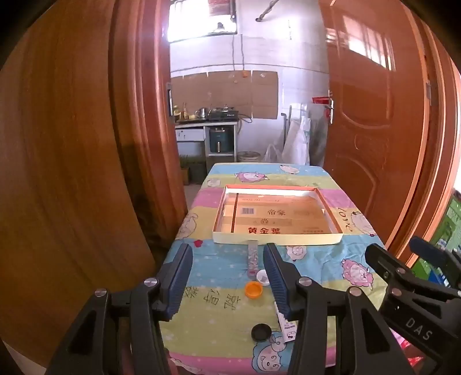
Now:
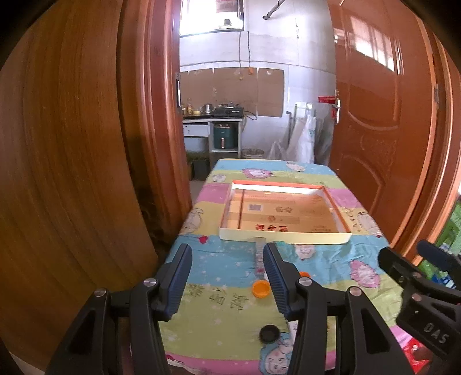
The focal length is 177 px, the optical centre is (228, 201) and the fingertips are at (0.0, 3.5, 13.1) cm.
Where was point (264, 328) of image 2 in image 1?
[256, 327]
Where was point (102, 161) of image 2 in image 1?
[99, 171]
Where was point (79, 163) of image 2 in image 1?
[78, 176]
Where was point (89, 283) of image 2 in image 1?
[89, 284]
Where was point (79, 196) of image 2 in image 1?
[79, 206]
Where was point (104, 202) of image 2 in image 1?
[102, 210]
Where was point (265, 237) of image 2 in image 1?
[258, 239]
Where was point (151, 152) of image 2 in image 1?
[145, 160]
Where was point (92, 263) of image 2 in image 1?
[92, 267]
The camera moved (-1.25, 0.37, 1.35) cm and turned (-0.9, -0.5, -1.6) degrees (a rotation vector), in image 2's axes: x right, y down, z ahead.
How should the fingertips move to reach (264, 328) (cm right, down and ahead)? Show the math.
Match in image 1: (256, 327)
Lens distortion: too large to triangulate
Depth ≈ 19.7 cm
Right of the camera ≈ 5.0 cm
Down from the camera ≈ 17.7 cm
From the fingertips = (right, down, depth) - fingertips = (5.0, 17.7, 19.7) - (0.0, 3.5, 13.1) = (5.0, 14.2, 6.6) cm
Between the fingers? no
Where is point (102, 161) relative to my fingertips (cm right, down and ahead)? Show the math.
Match in image 1: (99, 171)
Lens distortion: too large to triangulate
Depth ≈ 17.0 cm
Right of the camera ≈ -15.3 cm
Down from the camera ≈ -4.9 cm
From the fingertips = (right, down, depth) - fingertips = (-15.3, -4.9, 17.0) - (0.0, 3.5, 13.1) = (-15.3, -8.4, 3.9) cm
Between the fingers? no
